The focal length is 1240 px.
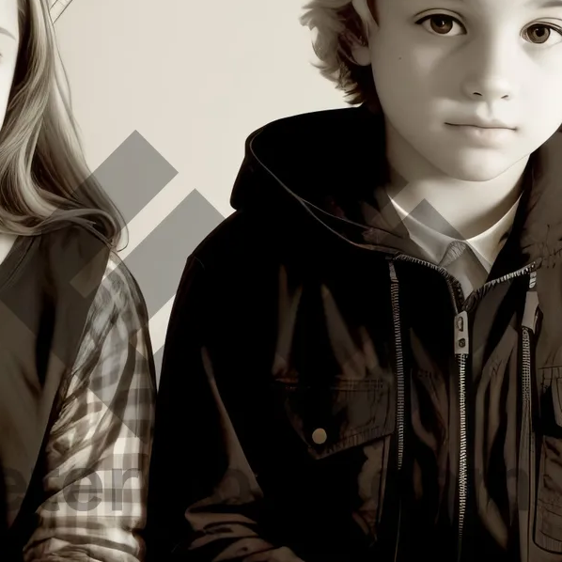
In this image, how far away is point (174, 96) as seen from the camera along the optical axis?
4.46 feet

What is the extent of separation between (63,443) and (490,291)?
39cm

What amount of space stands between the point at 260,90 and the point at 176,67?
0.31ft

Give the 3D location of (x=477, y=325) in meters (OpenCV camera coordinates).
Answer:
(0.16, 0.04, 1.03)

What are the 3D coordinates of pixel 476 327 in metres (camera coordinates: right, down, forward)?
(0.16, 0.04, 1.03)

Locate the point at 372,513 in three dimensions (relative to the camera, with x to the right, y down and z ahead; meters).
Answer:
(0.08, 0.19, 1.04)

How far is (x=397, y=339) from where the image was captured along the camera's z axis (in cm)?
104

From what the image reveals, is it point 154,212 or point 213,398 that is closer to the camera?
point 213,398

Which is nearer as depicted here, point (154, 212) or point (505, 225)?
point (505, 225)

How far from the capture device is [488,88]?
950mm

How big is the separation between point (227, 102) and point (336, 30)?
0.98 feet

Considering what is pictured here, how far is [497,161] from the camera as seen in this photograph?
1.00 m

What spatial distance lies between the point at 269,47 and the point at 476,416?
52 centimetres

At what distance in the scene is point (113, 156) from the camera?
135 centimetres

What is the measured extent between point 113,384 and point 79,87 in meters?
0.41

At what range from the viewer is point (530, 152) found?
3.48 ft

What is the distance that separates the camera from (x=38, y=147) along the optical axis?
3.69ft

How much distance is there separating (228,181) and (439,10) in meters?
0.47

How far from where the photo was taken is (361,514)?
3.41 feet

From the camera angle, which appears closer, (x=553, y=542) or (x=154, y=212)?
(x=553, y=542)

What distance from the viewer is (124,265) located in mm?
1134
